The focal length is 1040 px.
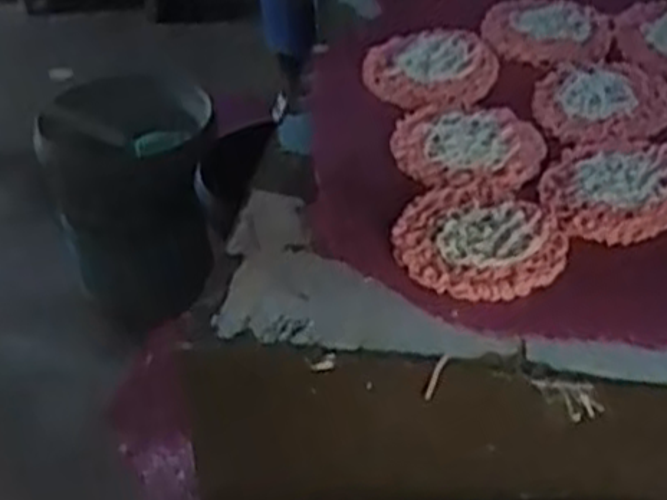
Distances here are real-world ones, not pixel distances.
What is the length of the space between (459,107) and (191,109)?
1288 mm

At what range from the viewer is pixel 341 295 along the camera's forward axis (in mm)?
451

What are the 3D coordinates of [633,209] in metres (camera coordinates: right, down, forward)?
(0.142, -0.019, 0.486)

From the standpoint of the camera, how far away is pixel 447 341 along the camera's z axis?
1.417ft

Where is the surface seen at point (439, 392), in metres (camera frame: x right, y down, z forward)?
(0.044, 0.059, 0.428)

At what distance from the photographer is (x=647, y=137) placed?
1.763 ft

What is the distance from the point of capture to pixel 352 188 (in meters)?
0.495

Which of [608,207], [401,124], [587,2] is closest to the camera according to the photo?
[608,207]

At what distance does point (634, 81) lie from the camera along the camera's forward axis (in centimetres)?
57.6

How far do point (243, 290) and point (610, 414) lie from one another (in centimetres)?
16.5

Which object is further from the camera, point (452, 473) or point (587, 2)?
point (587, 2)

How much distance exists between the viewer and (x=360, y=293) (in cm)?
45.2

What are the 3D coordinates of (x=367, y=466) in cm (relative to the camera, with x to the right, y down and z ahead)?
(1.5, 9.6, 45.8)

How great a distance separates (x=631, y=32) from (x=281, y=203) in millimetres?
254

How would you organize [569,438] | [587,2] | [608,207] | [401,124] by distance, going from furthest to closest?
[587,2], [401,124], [608,207], [569,438]

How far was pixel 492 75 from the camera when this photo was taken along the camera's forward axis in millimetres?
600

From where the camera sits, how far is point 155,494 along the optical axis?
66.3 centimetres

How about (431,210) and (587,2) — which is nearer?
(431,210)

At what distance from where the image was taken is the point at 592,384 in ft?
1.356

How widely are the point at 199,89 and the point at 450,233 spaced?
1.312 meters

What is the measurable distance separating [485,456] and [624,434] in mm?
60

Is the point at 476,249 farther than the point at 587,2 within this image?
No

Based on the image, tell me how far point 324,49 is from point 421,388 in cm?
29.8
